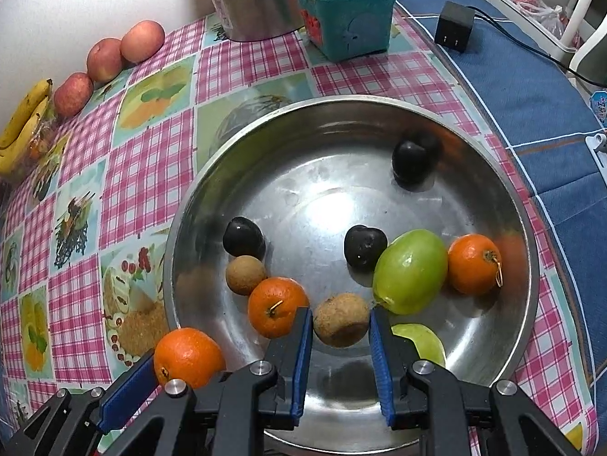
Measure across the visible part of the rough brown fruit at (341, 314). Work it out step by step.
Physical size ≈ 2.4 cm
Edges: (341, 293), (341, 348)
Apparent size = 348 - 293 = 55 px
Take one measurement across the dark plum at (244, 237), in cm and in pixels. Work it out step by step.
Physical size ≈ 2.8 cm
Edges: (223, 234), (265, 240)
Apparent size = √((265 - 223)² + (240 - 234)²) = 42 px
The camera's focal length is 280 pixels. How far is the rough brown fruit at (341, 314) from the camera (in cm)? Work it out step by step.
Depth = focal length · physical size / apparent size = 280 · 2.4 / 55 = 12.2 cm
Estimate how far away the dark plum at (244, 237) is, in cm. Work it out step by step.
Depth = focal length · physical size / apparent size = 280 · 2.8 / 42 = 18.7 cm
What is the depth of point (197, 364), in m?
0.107
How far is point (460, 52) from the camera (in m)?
0.238
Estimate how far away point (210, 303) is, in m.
0.171
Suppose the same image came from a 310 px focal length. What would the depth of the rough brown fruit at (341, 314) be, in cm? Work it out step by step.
Depth = focal length · physical size / apparent size = 310 · 2.4 / 55 = 13.5 cm
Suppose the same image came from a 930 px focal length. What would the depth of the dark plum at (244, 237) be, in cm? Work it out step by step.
Depth = focal length · physical size / apparent size = 930 · 2.8 / 42 = 62.0 cm
